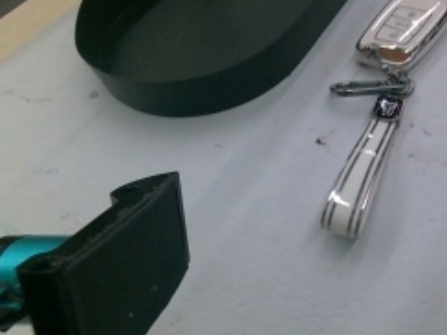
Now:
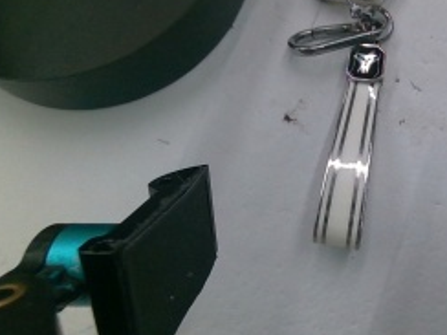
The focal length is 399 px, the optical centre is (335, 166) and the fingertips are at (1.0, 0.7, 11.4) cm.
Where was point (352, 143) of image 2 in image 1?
[365, 158]
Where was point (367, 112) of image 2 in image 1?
[381, 141]
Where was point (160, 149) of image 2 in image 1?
[215, 150]
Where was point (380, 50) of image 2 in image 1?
[400, 100]
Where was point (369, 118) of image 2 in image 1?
[382, 145]
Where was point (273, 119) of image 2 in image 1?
[307, 141]
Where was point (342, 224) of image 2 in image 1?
[345, 212]
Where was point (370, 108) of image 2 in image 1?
[385, 139]
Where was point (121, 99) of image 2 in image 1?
[195, 111]
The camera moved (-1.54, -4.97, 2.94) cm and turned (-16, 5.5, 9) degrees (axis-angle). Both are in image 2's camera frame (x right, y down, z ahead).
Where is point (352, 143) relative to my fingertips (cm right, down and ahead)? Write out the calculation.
In image 1: (365, 158)
Lens distortion: small
Corrected for the turn = (365, 158) rotated by (16, -5.5, -9) degrees = (316, 42)
Parallax in y = 42 - 143 = -101 px
Pixels from centre = 42 - 166 = -124 px
Depth = (focal length * move down - pixels from centre * move ahead) / parallax = (399 * (-4.97) - (-124) * 2.94) / (-101) = (-1983.03 - (-364.56)) / (-101) = -1618.47 / (-101) = 16.0 cm
Right of the camera = (x - centre x) * depth / focal length = (352 - 335) * 16.0 / 399 = 0.7 cm
Down from the camera = (y - centre y) * depth / focal length = (143 - 166) * 16.0 / 399 = -0.9 cm
From the fingertips = (right, down, depth) - fingertips = (0.7, -0.9, 16.0) - (1.0, 0.7, 11.4) = (-0.3, -1.6, 4.6) cm
Would closing now pinch that exact spot? no
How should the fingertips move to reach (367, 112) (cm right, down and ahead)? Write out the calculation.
In image 1: (381, 141)
Lens distortion: small
Corrected for the turn = (381, 141) rotated by (16, -5.5, -9) degrees = (330, 21)
Parallax in y = 21 - 112 = -91 px
Pixels from centre = 21 - 166 = -145 px
Depth = (focal length * move down - pixels from centre * move ahead) / parallax = (399 * (-4.97) - (-145) * 2.94) / (-91) = (-1983.03 - (-426.3)) / (-91) = -1556.73 / (-91) = 17.1 cm
Right of the camera = (x - centre x) * depth / focal length = (367 - 335) * 17.1 / 399 = 1.4 cm
Down from the camera = (y - centre y) * depth / focal length = (112 - 166) * 17.1 / 399 = -2.3 cm
From the fingertips = (right, down, depth) - fingertips = (1.4, -2.3, 17.1) - (1.0, 0.7, 11.4) = (0.4, -3.0, 5.7) cm
Would closing now pinch that exact spot? no
